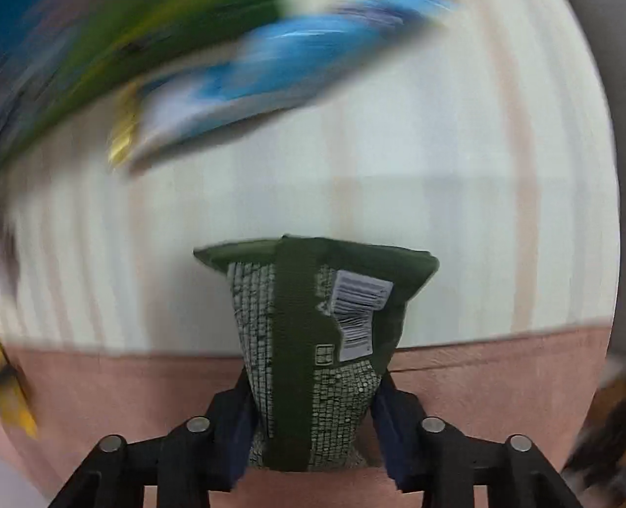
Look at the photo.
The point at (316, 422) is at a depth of 8.4 cm.
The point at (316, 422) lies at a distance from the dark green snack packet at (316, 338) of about 3.1 cm.
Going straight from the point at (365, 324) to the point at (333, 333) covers 0.9 cm.
